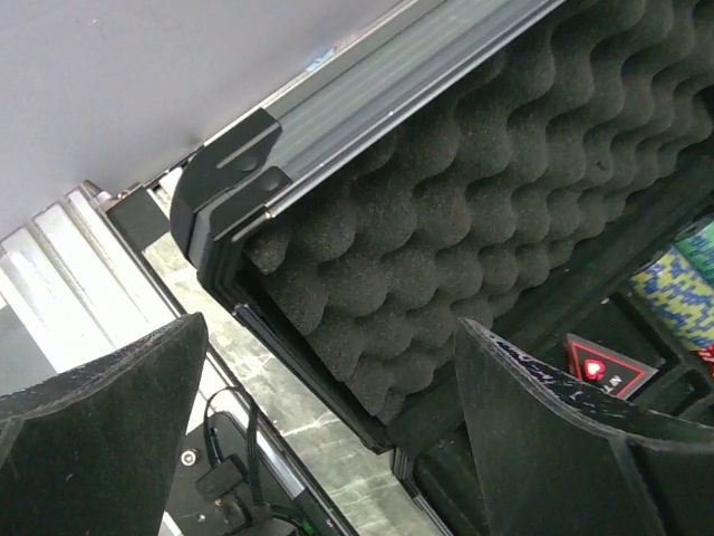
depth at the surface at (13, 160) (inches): 12
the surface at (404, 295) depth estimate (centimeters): 23
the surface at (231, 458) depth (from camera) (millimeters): 330
